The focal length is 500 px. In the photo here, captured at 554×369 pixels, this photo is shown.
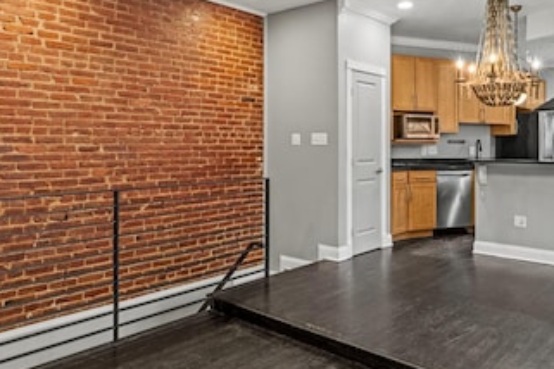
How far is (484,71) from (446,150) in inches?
158

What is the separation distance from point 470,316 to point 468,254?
1983mm

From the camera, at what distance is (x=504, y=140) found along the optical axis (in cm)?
779

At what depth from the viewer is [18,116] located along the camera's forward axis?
12.2 feet

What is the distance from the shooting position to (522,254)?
4.85 meters

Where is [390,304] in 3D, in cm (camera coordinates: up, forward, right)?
(-86, 366, 84)

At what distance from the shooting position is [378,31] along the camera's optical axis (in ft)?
17.7

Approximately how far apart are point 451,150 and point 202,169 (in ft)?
13.5

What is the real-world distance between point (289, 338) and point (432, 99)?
4.36m

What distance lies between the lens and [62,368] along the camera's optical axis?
303 centimetres

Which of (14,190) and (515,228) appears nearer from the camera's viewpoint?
(14,190)

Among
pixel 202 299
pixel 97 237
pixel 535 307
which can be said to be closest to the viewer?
pixel 535 307

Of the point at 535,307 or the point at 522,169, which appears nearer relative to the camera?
the point at 535,307

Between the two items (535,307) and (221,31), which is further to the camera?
(221,31)

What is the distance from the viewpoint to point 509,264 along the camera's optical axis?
4.67 meters

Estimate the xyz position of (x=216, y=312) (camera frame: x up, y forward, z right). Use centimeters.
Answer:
(-96, 389, -44)

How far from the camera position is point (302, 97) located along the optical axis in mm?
5177

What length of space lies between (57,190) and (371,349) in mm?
2606

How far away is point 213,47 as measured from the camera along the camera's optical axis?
4.97m

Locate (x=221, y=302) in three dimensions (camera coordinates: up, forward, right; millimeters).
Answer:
(-872, 3855, -398)

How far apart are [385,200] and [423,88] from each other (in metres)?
1.81

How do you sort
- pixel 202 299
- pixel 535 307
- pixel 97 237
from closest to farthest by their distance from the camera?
1. pixel 535 307
2. pixel 97 237
3. pixel 202 299

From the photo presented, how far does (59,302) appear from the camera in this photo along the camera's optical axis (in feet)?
13.3
